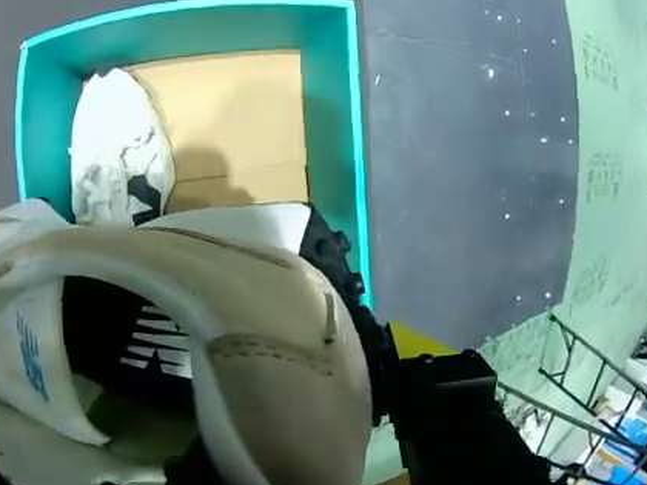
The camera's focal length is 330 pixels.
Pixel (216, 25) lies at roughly 9.3 in from the camera.
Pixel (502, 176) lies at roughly 55.1 in from the camera.
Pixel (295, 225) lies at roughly 5.0 in from the camera.
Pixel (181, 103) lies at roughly 12.7 in from the camera.
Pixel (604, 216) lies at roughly 77.8 in from the camera.
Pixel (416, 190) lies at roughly 50.2 in from the camera.
